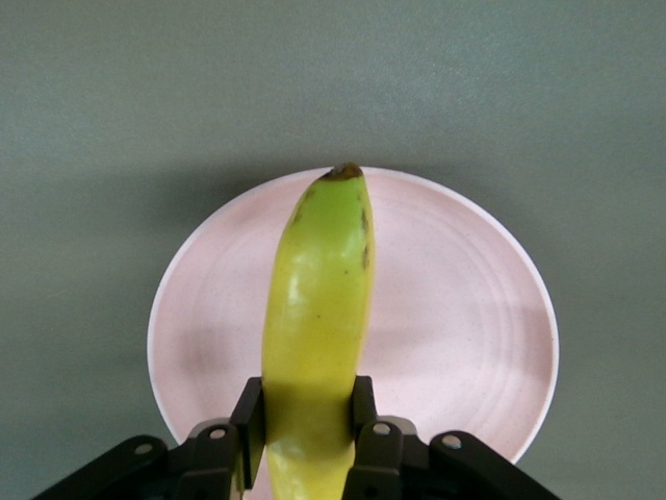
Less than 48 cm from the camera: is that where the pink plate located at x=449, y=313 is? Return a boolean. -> True
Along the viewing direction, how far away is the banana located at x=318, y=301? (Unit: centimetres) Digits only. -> 12.5
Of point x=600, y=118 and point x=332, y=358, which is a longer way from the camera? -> point x=600, y=118
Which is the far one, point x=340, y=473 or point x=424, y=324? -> point x=424, y=324
